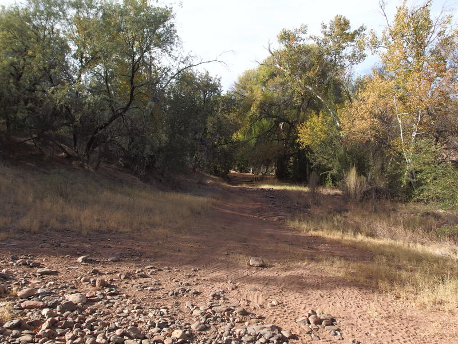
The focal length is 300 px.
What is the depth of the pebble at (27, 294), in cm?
390.4
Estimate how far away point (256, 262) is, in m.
6.688
